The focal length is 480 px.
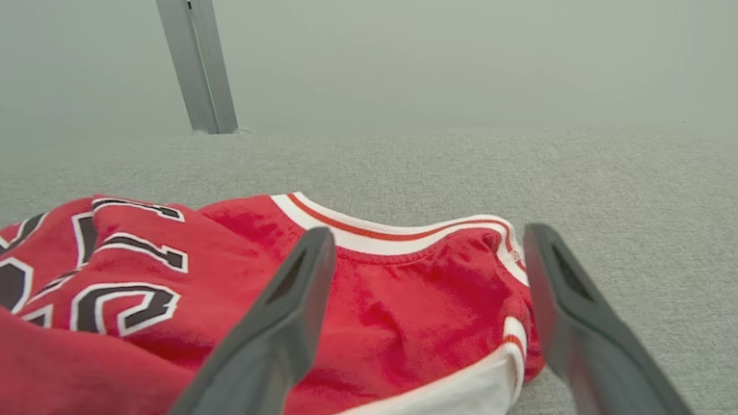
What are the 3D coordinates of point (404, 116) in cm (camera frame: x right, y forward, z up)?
(5.6, 75.9, 14.5)

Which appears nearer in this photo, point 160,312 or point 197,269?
point 160,312

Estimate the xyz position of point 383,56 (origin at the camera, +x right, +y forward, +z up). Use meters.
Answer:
(0.022, 0.708, 0.225)

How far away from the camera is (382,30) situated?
2.256 feet

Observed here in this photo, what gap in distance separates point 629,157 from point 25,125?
2.844 feet

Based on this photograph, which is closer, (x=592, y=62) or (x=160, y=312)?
(x=160, y=312)

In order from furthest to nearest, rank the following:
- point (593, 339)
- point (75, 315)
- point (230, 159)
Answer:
point (230, 159), point (75, 315), point (593, 339)

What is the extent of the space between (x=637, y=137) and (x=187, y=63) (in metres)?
0.617

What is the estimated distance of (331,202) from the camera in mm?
333

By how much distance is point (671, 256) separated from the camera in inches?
10.95

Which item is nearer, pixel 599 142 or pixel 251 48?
pixel 599 142

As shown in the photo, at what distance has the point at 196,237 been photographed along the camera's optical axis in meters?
0.227

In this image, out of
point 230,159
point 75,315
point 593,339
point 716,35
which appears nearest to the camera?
point 593,339

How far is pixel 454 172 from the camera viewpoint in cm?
36.8

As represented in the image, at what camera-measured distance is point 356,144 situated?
1.388ft

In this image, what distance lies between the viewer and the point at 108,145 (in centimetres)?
43.9

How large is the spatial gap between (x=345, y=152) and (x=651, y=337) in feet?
0.873

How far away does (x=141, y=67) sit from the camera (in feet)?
2.397

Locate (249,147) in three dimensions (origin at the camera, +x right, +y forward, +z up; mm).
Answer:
(-105, 426, 52)

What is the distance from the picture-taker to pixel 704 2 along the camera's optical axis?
64.6 cm

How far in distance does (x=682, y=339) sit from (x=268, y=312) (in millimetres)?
232

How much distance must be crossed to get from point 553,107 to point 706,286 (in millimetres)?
539

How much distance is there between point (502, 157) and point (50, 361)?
329 mm
